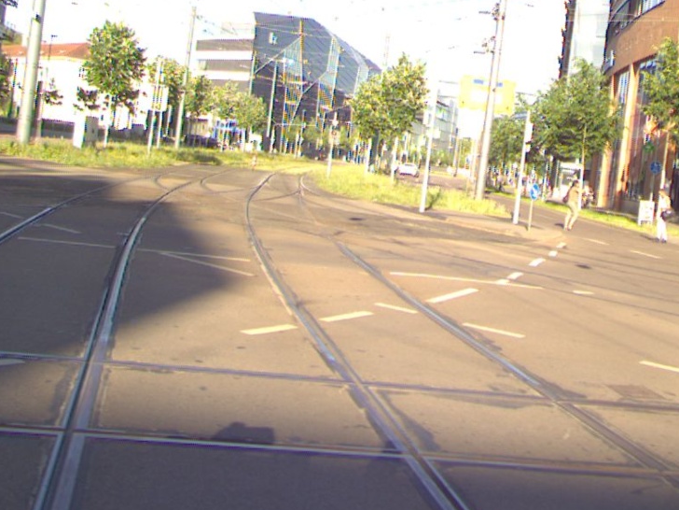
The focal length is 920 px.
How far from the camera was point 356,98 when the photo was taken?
5452cm

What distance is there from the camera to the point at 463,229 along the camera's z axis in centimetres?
2282

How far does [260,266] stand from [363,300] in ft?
7.02

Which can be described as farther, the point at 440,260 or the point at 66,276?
the point at 440,260

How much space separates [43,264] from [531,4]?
56.4ft

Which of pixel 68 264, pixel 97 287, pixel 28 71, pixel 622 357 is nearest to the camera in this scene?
pixel 622 357

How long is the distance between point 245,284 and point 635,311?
4.88 meters

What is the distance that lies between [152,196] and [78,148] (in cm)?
1834

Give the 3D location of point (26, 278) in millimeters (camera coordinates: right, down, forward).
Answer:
(-2718, 184, 8412)

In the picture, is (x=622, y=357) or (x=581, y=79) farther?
(x=581, y=79)

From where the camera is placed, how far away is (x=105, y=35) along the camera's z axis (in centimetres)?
4336

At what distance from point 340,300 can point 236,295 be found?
1.06m

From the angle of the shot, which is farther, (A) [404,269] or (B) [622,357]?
(A) [404,269]

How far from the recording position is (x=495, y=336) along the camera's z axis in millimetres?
8292

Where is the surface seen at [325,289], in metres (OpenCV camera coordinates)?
(-0.12, 0.34, 10.01)

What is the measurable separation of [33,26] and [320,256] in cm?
2419

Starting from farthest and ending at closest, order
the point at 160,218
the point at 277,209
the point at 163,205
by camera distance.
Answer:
the point at 277,209
the point at 163,205
the point at 160,218

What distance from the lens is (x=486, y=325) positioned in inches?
350

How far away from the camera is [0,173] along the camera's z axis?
74.3 feet

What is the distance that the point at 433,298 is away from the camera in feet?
33.5

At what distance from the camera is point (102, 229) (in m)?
13.2

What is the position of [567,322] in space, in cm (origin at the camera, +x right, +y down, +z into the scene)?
(238, 68, 945)

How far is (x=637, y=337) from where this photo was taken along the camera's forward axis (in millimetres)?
9100
